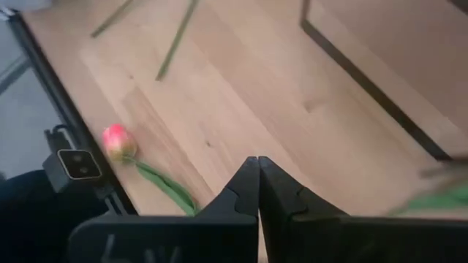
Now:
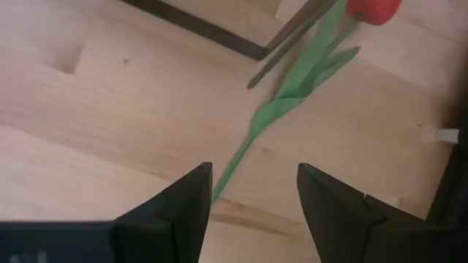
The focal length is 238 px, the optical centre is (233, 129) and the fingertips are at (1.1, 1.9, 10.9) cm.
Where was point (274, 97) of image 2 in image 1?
[442, 192]
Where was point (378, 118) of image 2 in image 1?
out of view
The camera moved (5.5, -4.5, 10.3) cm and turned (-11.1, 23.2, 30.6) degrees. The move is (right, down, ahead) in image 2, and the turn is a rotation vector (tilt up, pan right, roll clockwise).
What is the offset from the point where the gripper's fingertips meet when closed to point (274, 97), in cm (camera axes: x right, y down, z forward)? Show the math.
Same point in image 1: (442, 192)
Lens distortion: small
Without the rotation = (442, 192) rotated by (11.1, -23.2, -30.6) degrees = (306, 69)
Shift in x = 306 - 274 = 32 px
Pixels from centre = 306 - 233 = 73 px
Depth = (focal length * move right - pixels from centre * move ahead) / shift = (238 * 5.5 - 73 * 10.3) / 32 = (1309 - 751.9) / 32 = 557.1 / 32 = 17.4 cm
Right of the camera = (x - centre x) * depth / focal length = (274 - 233) * 17.4 / 238 = 3.0 cm
Down from the camera = (y - centre y) * depth / focal length = (97 - 129) * 17.4 / 238 = -2.3 cm
From the fingertips = (right, down, depth) - fingertips = (3.0, -2.3, 17.4) - (1.1, 1.9, 10.9) = (1.9, -4.2, 6.5) cm
Would closing now pinch that exact spot? no
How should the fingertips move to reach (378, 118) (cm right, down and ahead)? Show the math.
Same point in image 1: out of view, so can't triangulate
Depth by eye ≈ 19.0 cm
Right of the camera = (x - centre x) * depth / focal length = (378 - 233) * 19.0 / 238 = 11.6 cm
Down from the camera = (y - centre y) * depth / focal length = (118 - 129) * 19.0 / 238 = -0.9 cm
From the fingertips = (right, down, depth) - fingertips = (11.6, -0.9, 19.0) - (1.1, 1.9, 10.9) = (10.5, -2.8, 8.1) cm
Would closing now pinch that exact spot? no
